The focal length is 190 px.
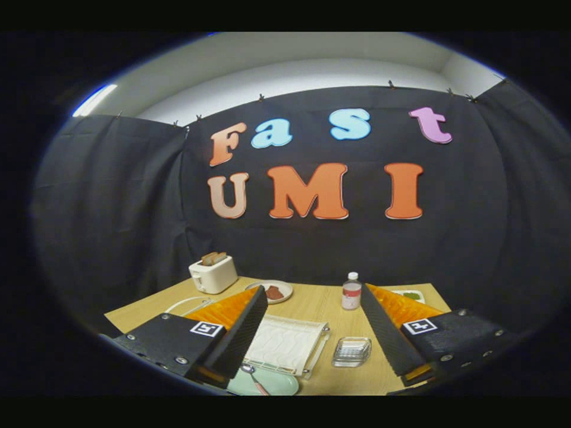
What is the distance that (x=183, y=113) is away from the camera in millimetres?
1286

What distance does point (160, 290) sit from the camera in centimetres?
98.3

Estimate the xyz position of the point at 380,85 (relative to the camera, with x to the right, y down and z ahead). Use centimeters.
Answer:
(44.9, -76.2, 68.5)

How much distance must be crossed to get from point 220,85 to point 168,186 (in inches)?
37.75

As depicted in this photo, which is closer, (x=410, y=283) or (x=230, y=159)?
(x=410, y=283)

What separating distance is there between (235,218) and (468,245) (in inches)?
47.21

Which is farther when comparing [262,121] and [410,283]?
[262,121]

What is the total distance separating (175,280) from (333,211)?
3.665 feet

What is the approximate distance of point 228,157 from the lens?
1.02 meters

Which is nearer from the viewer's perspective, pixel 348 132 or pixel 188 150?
pixel 348 132

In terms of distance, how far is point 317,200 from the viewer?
84.8 cm

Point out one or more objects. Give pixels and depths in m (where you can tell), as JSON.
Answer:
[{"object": "white rack", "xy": [284, 345], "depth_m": 0.415}, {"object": "pale green plate", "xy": [273, 383]}, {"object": "desk", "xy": [338, 321], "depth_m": 0.528}, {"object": "toaster", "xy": [212, 273], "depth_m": 0.714}, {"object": "clear dish", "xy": [352, 351]}]

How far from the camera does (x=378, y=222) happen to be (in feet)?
2.48

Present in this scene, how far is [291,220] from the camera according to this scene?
91.0 cm

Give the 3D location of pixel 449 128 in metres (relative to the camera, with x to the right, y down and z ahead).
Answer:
(0.722, -0.471, 0.562)

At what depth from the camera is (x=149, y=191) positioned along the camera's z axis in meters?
0.98

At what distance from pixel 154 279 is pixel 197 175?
0.81m

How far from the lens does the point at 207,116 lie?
1.07 metres
